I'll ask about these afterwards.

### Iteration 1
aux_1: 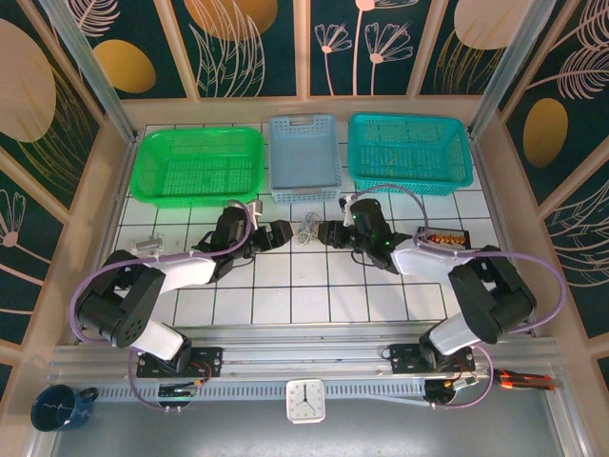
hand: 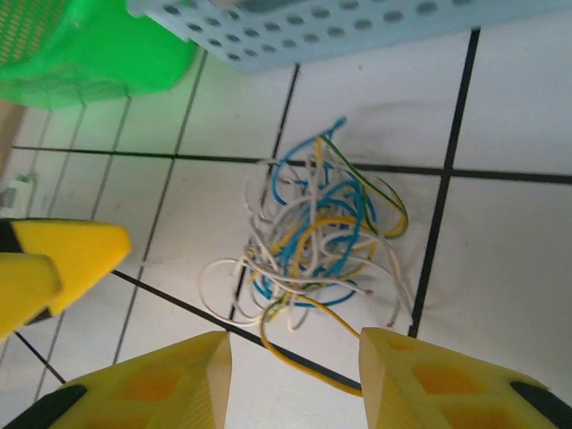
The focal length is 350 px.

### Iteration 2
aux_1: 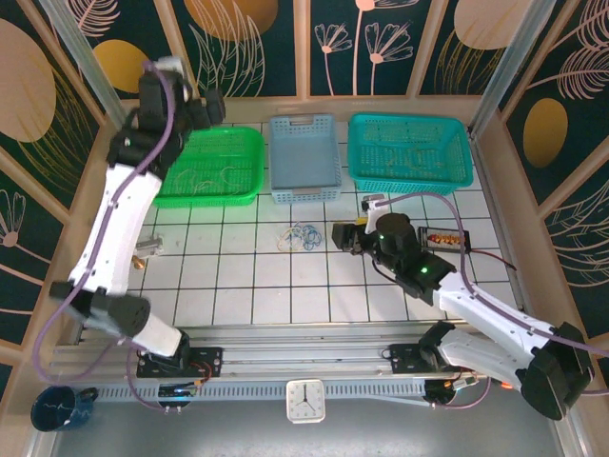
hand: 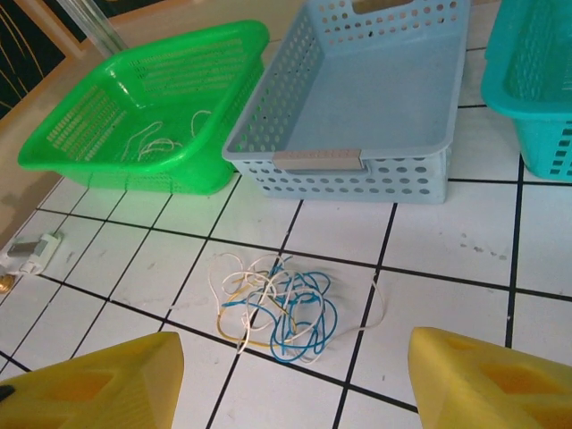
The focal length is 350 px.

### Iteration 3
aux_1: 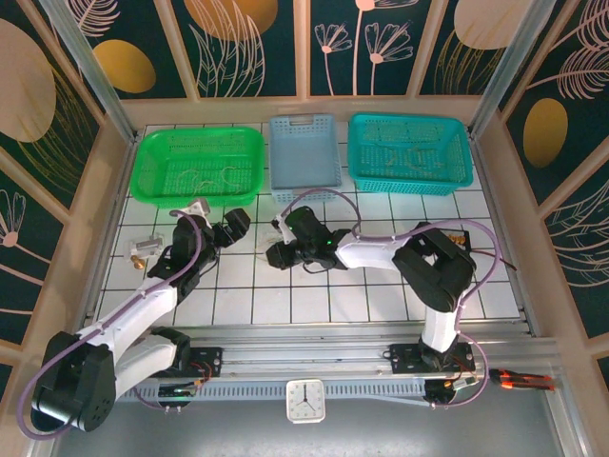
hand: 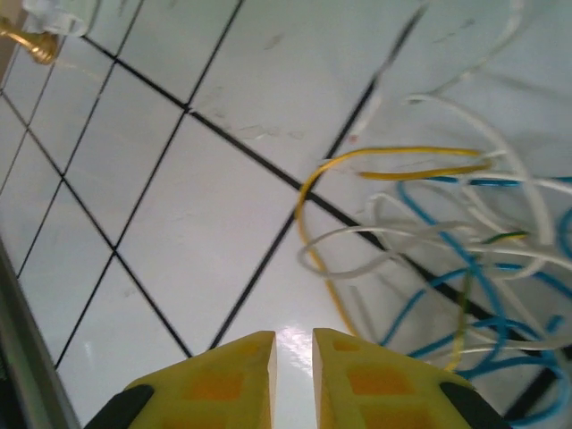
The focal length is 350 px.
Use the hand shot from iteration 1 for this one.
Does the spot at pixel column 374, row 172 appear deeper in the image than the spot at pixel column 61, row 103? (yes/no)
no

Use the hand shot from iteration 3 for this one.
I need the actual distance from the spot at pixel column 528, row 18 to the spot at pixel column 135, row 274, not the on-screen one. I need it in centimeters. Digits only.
21.6

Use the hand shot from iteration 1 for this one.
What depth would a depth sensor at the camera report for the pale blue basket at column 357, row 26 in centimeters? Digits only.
16.9

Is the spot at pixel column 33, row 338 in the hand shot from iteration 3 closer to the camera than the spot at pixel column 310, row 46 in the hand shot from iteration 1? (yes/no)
no

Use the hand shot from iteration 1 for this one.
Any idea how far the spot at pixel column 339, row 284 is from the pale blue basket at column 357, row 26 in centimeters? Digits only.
12.4

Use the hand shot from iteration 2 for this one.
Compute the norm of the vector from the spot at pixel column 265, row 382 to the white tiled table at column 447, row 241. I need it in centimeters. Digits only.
19.1

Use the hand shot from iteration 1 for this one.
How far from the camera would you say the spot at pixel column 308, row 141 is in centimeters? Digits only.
19.7

